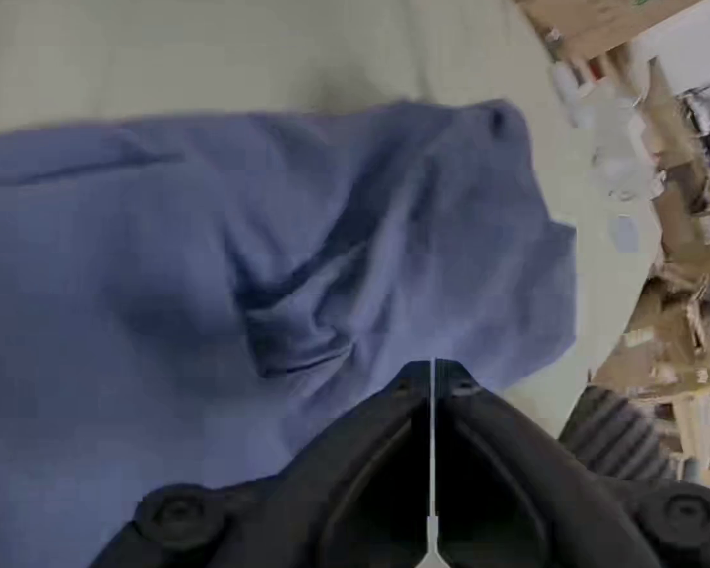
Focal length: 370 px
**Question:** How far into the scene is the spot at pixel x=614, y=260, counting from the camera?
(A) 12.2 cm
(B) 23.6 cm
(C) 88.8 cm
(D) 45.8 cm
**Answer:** D

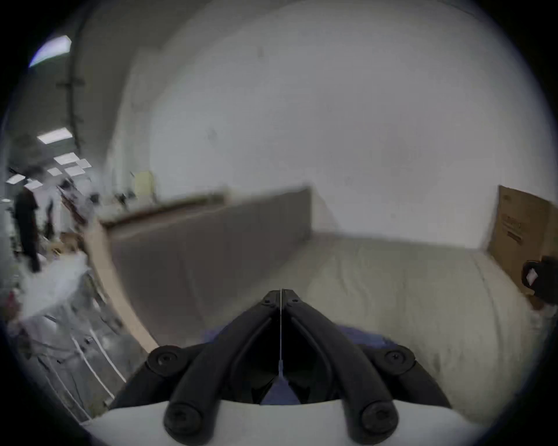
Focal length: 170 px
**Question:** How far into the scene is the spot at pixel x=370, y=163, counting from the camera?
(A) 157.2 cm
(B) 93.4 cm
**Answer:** B

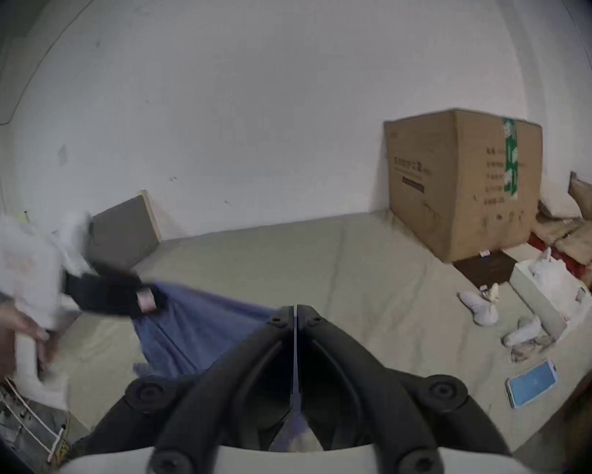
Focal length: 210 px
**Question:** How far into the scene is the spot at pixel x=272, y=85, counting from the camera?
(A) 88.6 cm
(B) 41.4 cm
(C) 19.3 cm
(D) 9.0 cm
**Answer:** A

